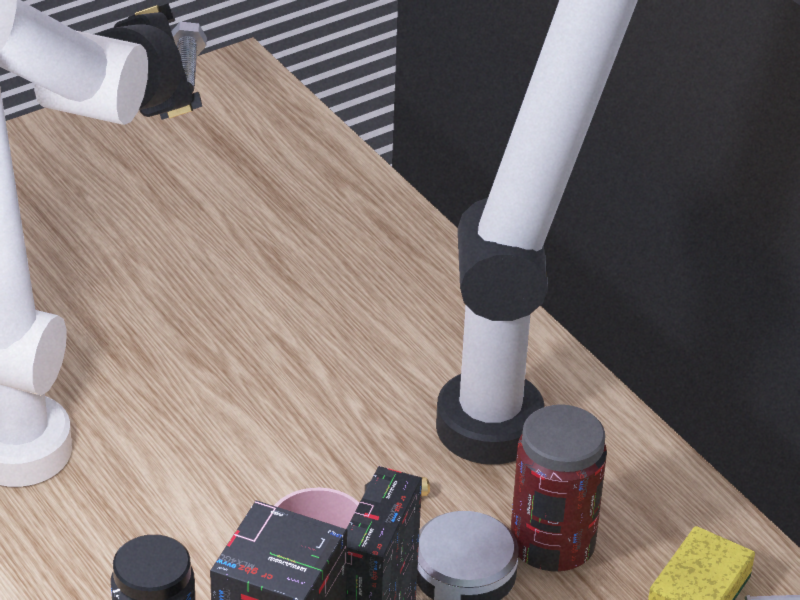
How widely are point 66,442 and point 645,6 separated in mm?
692

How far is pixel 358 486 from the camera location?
6.497 feet

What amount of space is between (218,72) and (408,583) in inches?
32.25

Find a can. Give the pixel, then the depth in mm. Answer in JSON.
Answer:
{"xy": [466, 557], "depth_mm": 1873}

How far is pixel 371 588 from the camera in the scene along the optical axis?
170.8 centimetres

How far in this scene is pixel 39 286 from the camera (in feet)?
7.112

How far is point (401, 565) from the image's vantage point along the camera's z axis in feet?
5.741

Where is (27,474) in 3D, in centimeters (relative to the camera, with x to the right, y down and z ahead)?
(-31.4, 14.7, 195.5)

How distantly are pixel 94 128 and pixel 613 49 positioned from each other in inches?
30.19

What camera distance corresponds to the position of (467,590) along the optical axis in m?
1.857

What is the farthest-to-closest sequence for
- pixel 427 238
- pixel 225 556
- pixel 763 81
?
1. pixel 427 238
2. pixel 763 81
3. pixel 225 556

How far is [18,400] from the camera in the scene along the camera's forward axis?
192.5 centimetres

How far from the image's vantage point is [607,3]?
171.8cm

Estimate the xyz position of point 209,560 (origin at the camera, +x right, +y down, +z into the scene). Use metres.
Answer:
(-0.157, 0.214, 1.910)

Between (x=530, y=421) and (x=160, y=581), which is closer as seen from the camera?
(x=160, y=581)

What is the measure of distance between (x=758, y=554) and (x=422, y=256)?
1.547ft

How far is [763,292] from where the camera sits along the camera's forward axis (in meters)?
2.201

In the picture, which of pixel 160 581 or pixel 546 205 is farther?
pixel 546 205
